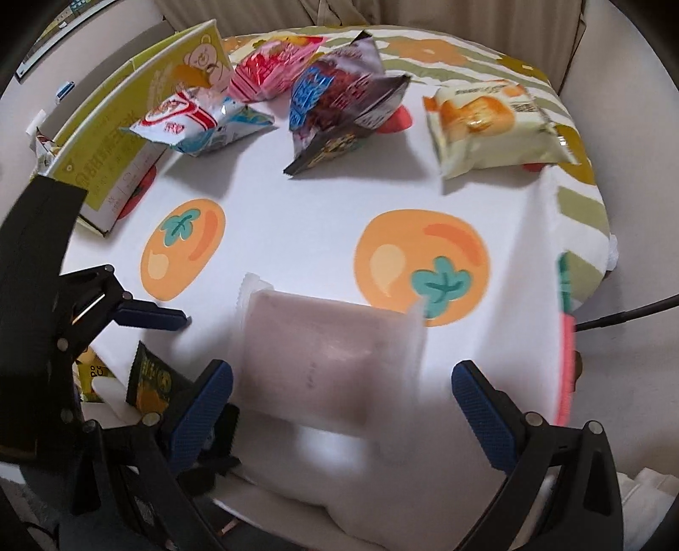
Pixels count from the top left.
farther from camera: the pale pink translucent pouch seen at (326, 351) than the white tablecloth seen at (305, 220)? No
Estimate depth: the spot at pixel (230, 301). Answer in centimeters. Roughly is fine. 18cm
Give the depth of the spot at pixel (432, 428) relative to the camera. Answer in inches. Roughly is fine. 5in
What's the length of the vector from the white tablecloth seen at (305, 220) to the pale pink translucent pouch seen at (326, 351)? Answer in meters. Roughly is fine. 0.10m
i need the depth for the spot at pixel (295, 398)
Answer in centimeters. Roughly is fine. 13cm
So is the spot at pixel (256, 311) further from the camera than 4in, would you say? Yes
